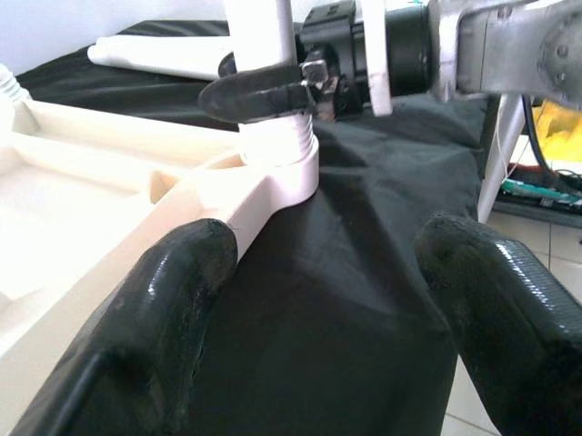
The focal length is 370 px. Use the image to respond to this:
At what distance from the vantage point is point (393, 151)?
0.310 metres

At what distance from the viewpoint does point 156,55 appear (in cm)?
41.5

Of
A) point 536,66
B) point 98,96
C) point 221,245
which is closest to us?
point 221,245

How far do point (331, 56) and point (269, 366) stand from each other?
0.164 m

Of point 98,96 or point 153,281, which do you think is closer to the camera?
point 153,281

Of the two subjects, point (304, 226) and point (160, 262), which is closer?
point (160, 262)

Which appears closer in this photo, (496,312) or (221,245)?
(496,312)

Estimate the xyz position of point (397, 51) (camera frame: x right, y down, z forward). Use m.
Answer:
(0.053, -0.086, 0.190)

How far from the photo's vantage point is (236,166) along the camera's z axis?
0.860ft

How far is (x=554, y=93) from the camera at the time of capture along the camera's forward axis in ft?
0.559

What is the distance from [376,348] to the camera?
0.187m

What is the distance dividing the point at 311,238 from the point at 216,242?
6.25 inches

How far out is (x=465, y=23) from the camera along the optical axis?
17.8cm

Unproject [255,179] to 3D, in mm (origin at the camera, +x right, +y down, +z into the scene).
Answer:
(-25, -25, 240)

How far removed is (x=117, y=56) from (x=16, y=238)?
0.278 m

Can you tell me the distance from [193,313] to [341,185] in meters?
0.222

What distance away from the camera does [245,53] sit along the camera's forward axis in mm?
203

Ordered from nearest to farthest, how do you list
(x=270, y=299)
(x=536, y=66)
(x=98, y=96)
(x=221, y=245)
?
(x=221, y=245), (x=536, y=66), (x=270, y=299), (x=98, y=96)

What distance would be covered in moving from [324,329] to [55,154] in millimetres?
250

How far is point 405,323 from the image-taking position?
195mm

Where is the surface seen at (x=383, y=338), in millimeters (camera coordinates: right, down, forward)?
(46, 62, 190)

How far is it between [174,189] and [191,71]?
0.755 feet

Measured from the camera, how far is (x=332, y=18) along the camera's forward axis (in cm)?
19.4
